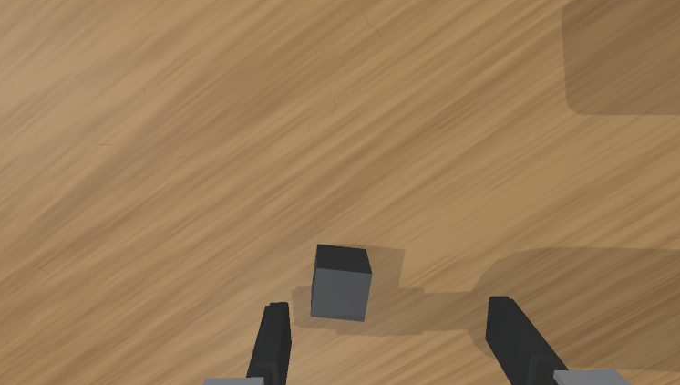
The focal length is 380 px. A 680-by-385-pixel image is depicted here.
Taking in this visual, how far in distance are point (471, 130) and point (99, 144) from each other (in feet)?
0.451

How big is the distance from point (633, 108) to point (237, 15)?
0.146 m

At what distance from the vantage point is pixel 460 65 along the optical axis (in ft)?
0.442

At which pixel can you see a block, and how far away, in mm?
[340, 283], 136 mm

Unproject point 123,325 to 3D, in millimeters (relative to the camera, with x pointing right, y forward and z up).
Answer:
(-92, 159, -56)

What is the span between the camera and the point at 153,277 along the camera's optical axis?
15.3 centimetres

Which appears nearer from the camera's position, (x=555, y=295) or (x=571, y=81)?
(x=571, y=81)

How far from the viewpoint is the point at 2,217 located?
0.142 m

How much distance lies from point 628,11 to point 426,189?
0.297 ft

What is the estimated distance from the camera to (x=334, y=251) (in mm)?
148

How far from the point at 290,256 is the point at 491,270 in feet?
0.273

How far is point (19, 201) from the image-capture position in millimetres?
141

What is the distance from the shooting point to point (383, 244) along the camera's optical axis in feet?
0.505

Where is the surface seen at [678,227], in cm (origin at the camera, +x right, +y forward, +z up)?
(13.6, 15.8, -1.4)

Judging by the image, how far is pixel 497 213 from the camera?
15.2 cm

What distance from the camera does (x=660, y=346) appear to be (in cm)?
17.6

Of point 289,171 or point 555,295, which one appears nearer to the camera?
point 289,171
